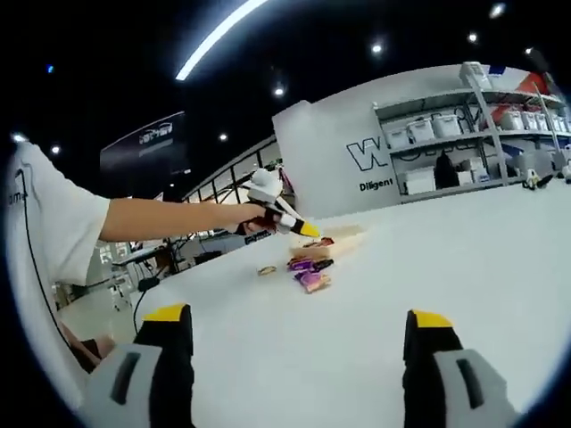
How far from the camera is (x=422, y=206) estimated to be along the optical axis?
719mm

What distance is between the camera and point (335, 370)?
0.12 m

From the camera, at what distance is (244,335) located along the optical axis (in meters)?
0.19

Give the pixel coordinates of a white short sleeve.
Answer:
(48,223)

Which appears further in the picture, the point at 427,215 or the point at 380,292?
the point at 427,215

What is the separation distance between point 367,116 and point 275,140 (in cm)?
200.1

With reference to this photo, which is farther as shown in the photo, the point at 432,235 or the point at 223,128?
the point at 223,128

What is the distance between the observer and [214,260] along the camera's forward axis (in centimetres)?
73.4

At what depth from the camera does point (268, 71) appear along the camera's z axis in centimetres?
194.6

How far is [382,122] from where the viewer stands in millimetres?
2066

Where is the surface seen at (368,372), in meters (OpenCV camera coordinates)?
(0.055, 0.112, 0.102)

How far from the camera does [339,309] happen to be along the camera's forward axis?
20.6 centimetres

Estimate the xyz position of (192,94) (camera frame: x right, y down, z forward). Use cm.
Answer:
(-148.2, -187.8, 189.5)

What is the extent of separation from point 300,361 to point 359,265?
22.5 cm

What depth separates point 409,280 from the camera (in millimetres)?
214

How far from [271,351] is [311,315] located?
72 mm

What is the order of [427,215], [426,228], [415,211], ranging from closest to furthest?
[426,228]
[427,215]
[415,211]

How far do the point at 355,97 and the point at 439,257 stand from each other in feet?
9.51
